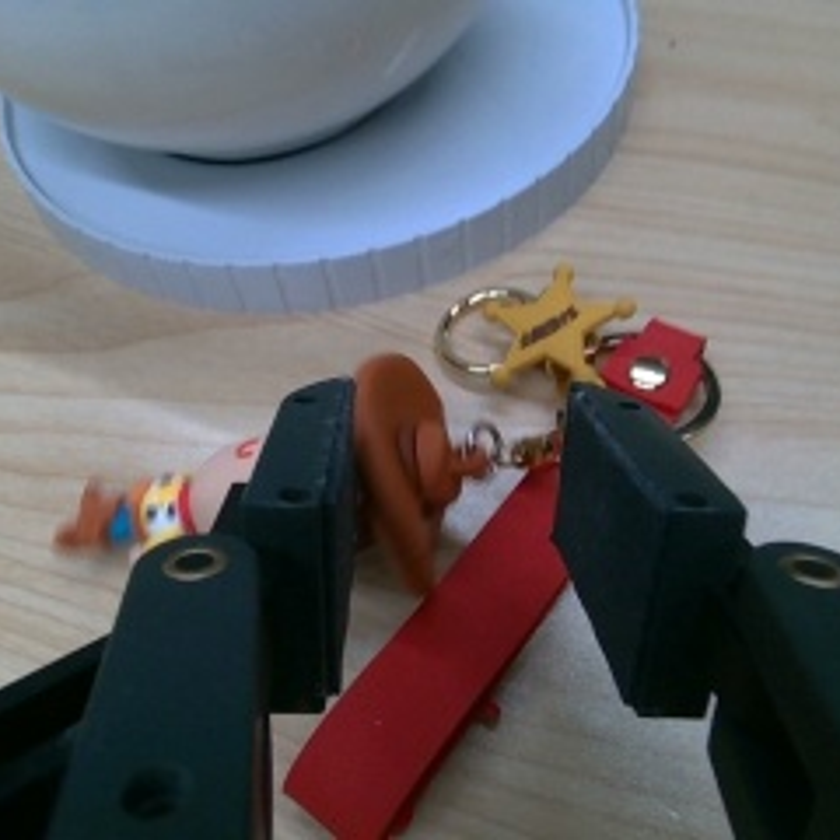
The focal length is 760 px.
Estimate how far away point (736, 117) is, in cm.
18.9
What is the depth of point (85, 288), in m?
0.181
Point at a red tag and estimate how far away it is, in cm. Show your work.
Position in the image: (652, 365)
Endpoints: (625, 344), (697, 386)
Apparent size = √((697 - 625)² + (386 - 344)²) = 83 px
Real size ≈ 1.6 cm
Depth = focal length · real size / apparent size = 760 · 1.6 / 83 = 14.7 cm
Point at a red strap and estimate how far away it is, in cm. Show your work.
Position in the image: (386, 736)
Endpoints: (408, 621), (490, 686)
Apparent size = √((490 - 408)² + (686 - 621)²) = 105 px
Real size ≈ 1.6 cm
Depth = focal length · real size / apparent size = 760 · 1.6 / 105 = 11.6 cm
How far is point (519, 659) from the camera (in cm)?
12.6
